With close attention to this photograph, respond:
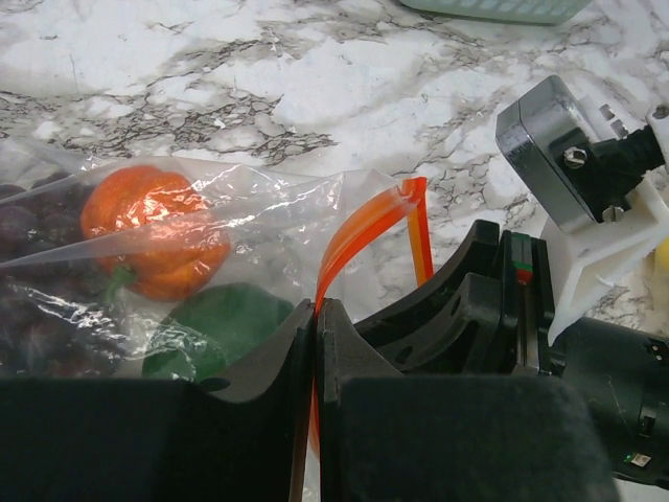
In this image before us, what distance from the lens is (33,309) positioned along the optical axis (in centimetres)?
22.9

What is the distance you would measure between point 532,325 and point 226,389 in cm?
10.6

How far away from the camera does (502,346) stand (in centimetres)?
13.3

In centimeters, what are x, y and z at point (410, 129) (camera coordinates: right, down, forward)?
(6.2, -11.1, 35.5)

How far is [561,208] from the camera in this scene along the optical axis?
12.2 cm

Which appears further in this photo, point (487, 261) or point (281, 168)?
point (281, 168)

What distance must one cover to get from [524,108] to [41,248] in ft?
0.850

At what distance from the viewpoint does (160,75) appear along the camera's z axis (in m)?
0.301

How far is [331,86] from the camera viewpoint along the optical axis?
342 millimetres

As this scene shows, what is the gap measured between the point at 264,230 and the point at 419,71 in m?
0.218

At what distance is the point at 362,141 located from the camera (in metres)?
0.338

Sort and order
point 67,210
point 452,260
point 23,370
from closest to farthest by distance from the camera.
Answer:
1. point 452,260
2. point 23,370
3. point 67,210

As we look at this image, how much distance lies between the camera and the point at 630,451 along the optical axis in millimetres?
142

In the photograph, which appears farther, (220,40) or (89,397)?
(220,40)

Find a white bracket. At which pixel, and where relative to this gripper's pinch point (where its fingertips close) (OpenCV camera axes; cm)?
(601, 256), offset (8.7, -1.8, -2.6)

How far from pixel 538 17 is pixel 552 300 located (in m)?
0.407

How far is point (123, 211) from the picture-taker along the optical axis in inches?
8.87

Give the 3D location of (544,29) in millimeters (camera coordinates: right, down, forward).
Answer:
(224, -247, 442)

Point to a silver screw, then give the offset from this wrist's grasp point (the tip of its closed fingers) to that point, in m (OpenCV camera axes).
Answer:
(574, 157), offset (0.072, -0.046, -0.037)
